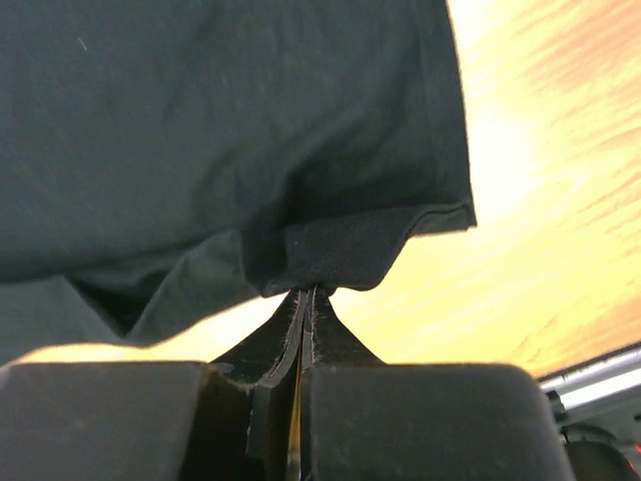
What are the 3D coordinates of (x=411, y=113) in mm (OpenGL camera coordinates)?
(46, 68, -206)

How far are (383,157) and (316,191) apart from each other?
41 mm

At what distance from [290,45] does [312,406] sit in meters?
0.203

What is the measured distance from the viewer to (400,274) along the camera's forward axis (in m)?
0.239

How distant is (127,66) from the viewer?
0.682ft

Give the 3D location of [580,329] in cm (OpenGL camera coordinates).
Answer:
(16.0, -5.3, -24.2)

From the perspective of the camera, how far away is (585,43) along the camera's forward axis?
0.620ft

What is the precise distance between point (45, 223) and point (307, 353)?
235 mm

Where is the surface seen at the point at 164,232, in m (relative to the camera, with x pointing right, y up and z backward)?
(-0.096, 0.006, -0.241)

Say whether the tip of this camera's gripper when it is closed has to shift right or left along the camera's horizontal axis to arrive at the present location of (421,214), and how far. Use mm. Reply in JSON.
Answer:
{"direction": "right", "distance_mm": 59}

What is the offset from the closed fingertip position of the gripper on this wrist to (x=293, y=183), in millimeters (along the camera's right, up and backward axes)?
(-11, 53, -75)

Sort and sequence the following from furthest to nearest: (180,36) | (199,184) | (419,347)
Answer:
1. (419,347)
2. (199,184)
3. (180,36)

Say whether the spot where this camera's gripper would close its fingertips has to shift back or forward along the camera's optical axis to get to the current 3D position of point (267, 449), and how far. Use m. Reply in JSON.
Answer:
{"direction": "back", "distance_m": 0.090}

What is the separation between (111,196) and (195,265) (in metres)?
0.064

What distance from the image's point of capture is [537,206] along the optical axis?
218 mm

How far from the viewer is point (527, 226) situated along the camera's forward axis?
22.3cm

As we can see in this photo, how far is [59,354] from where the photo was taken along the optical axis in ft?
0.927

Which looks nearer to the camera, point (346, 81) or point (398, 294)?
point (346, 81)

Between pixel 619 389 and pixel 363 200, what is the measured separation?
0.217 metres

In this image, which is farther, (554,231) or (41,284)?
(41,284)

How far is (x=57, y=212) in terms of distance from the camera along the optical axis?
241 mm

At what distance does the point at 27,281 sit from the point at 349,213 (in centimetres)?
21.7

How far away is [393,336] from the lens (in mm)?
254

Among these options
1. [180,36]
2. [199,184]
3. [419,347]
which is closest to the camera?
[180,36]

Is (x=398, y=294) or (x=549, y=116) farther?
(x=398, y=294)

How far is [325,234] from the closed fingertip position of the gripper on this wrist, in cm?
7.1

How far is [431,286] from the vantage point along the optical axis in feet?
0.788
